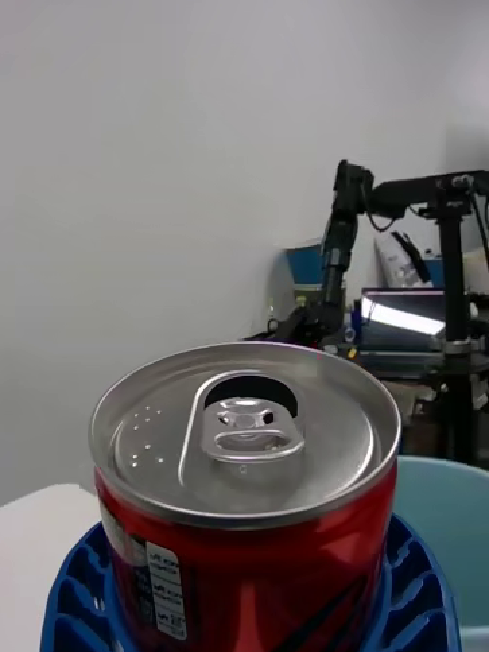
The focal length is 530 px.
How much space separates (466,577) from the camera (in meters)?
0.342

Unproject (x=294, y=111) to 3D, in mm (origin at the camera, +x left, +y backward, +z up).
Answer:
(-182, -1954, 785)

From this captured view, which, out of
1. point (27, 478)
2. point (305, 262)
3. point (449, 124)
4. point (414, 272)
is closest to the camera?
point (27, 478)

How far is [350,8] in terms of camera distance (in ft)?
7.050

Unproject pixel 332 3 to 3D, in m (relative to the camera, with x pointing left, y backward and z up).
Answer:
(-0.338, -2.060, 1.245)

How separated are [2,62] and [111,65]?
0.971 feet

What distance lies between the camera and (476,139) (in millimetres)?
3156

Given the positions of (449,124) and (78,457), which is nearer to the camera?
(78,457)

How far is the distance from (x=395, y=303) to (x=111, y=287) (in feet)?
3.163

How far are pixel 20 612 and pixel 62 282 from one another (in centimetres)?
95.0

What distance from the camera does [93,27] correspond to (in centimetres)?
137.0

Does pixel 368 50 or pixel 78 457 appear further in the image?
pixel 368 50

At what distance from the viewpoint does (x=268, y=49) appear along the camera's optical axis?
183.2 cm

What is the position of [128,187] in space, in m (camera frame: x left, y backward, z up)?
(0.322, -1.487, 0.384)

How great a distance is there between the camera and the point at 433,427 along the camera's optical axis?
2.598 feet

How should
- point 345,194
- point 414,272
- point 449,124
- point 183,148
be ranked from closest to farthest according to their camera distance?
point 345,194 < point 183,148 < point 414,272 < point 449,124

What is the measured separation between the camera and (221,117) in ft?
5.603

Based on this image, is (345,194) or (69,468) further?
(69,468)

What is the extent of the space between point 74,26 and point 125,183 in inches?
15.61

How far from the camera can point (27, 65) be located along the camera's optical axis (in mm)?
1261

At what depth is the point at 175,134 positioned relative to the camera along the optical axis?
1.583 m

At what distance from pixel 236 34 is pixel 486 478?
1739 millimetres

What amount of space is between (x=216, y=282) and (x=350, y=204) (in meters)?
0.994
